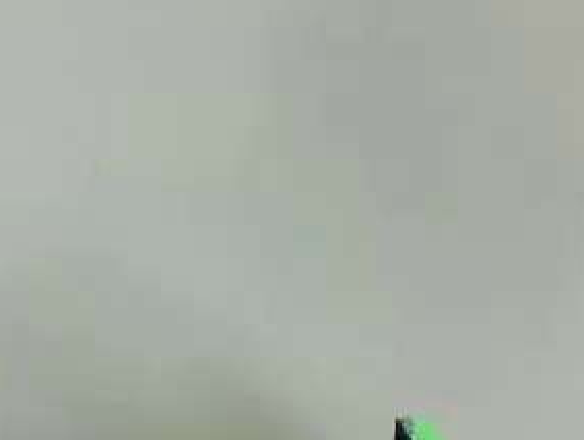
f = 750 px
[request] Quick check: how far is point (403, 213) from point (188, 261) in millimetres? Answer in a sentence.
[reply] Going straight from point (403, 213) to point (188, 261) covers 82 millimeters.
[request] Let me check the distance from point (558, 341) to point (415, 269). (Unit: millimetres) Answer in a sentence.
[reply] The estimated distance from point (415, 269) to point (558, 341) is 71 millimeters.
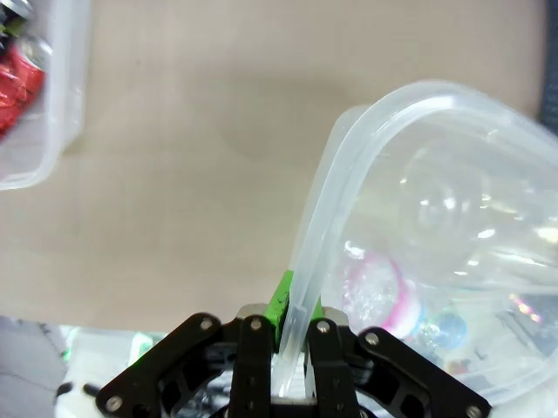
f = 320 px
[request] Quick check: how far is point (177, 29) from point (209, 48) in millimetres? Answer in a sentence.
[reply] Going straight from point (177, 29) to point (209, 48) covers 38 millimeters.
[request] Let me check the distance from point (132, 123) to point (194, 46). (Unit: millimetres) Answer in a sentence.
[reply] The estimated distance from point (194, 46) to point (132, 123) is 98 millimeters.
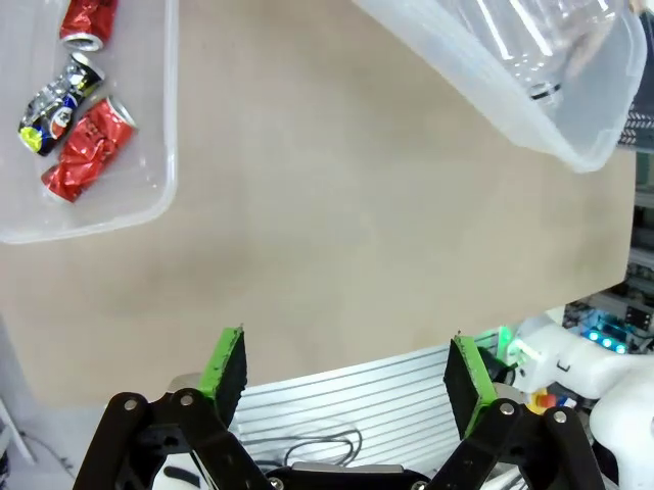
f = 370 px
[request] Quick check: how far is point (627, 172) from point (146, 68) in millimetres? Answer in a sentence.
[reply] Going straight from point (627, 172) to point (146, 68) covers 920 millimeters.
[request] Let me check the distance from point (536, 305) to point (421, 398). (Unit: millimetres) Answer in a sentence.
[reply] The estimated distance from point (421, 398) to point (536, 305) is 323 millimeters.
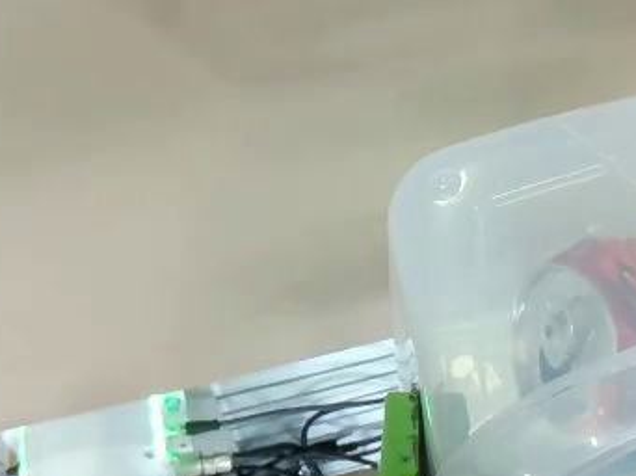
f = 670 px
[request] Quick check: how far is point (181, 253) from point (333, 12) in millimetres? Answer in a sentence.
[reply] Going straight from point (181, 253) to point (333, 12) covers 157 millimeters.
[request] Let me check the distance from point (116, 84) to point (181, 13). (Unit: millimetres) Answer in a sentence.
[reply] The estimated distance from point (181, 13) to point (116, 84) is 45 millimeters.
